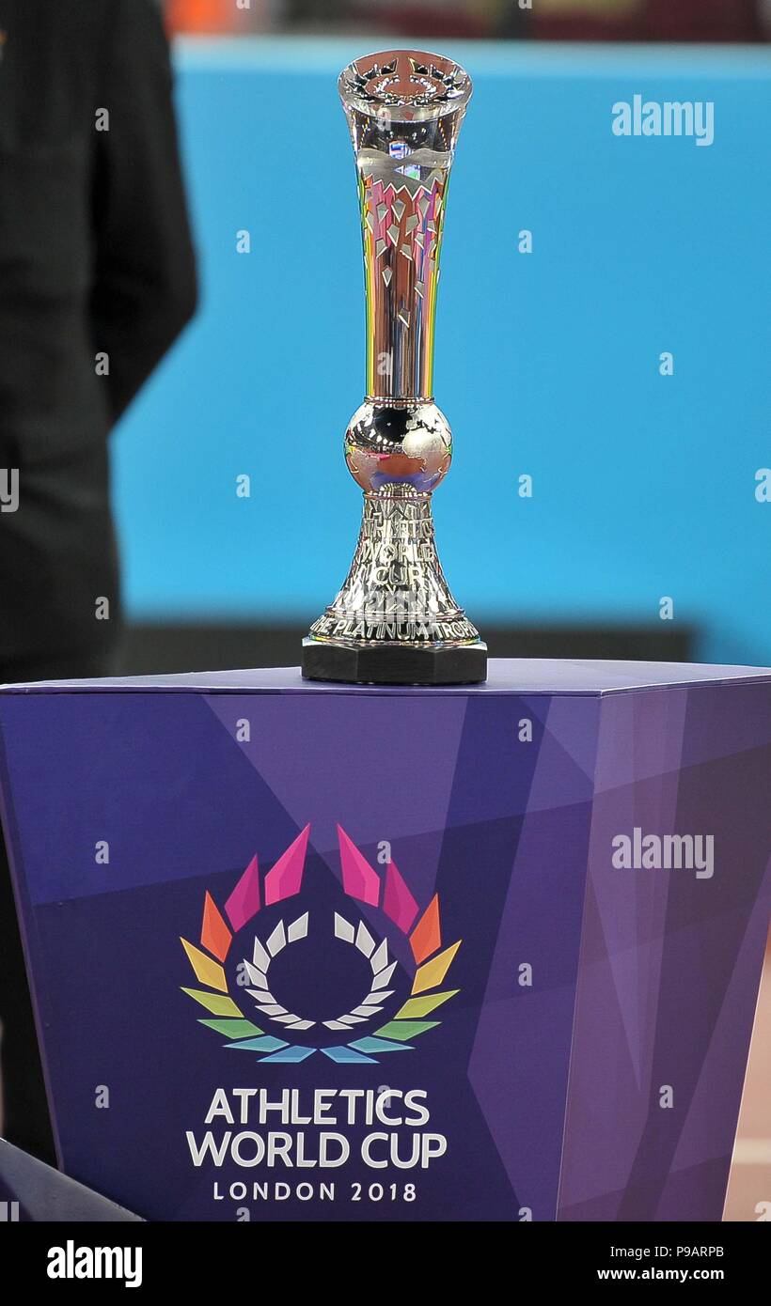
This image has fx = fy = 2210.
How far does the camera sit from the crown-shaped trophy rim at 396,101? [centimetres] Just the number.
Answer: 226.1
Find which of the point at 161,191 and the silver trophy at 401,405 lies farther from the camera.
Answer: point at 161,191
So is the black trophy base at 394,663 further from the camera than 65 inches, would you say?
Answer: Yes.
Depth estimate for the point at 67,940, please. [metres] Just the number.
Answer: 2.210
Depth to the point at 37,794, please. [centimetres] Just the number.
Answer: 219.6
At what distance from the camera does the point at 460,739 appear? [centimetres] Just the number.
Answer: 218.1
